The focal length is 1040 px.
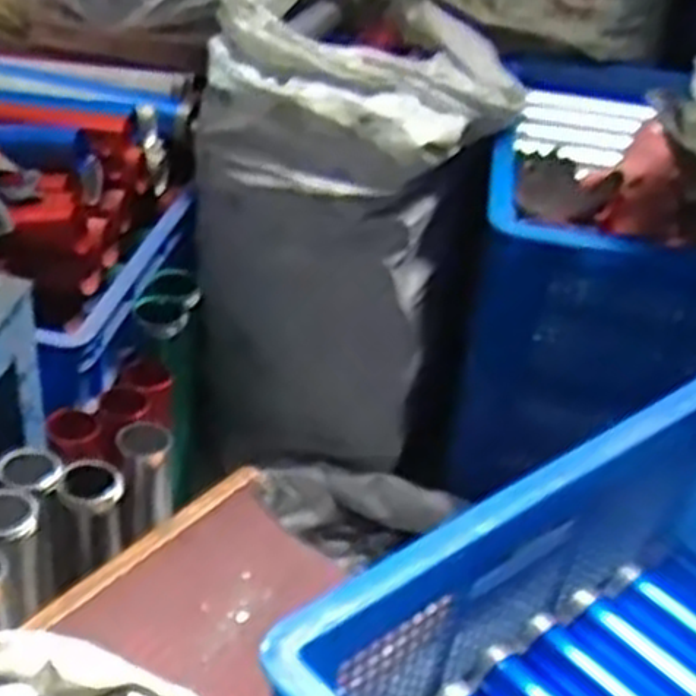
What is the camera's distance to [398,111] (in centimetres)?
123.8

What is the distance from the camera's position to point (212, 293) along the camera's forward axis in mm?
1317

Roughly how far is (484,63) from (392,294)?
33.0 centimetres

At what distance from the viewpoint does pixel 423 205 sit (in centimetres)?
128.1

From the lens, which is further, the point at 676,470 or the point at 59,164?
the point at 59,164

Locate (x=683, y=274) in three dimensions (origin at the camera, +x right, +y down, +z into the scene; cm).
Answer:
(33.3, -7.1, 109.8)

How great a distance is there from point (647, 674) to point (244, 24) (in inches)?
34.28

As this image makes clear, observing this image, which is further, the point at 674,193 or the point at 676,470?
the point at 674,193

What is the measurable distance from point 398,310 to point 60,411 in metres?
0.45

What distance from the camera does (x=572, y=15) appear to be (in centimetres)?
143.7

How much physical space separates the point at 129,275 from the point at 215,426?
292 millimetres

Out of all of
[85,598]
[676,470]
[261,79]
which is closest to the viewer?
[85,598]

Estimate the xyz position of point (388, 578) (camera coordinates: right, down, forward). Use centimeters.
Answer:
(2.7, 15.4, 69.2)

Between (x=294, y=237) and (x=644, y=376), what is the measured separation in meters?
0.43

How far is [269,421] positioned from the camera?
1.38 m

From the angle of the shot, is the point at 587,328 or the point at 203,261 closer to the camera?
the point at 587,328

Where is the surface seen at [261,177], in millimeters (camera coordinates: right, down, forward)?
(-105, -202, 1253)

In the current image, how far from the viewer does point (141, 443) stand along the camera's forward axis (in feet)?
3.28

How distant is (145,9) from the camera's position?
1.44 metres

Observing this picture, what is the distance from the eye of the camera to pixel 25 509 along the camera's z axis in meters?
0.90

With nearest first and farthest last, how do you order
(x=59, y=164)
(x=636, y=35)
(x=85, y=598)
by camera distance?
(x=85, y=598)
(x=59, y=164)
(x=636, y=35)

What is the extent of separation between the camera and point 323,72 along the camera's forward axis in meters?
1.25

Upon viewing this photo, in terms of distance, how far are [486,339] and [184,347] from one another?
0.39 meters
